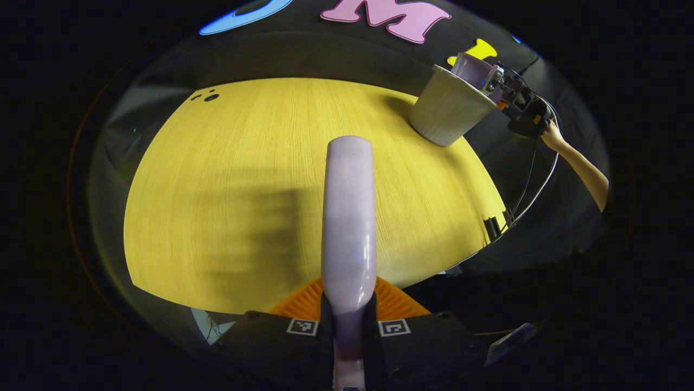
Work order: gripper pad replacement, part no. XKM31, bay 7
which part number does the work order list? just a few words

XKM31

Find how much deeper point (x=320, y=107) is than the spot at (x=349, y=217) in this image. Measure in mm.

Point (x=320, y=107) sits 297 mm further back.

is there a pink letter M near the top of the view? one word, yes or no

yes

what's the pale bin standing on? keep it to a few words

a yellow wood-grain tabletop

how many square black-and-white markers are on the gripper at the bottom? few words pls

two markers

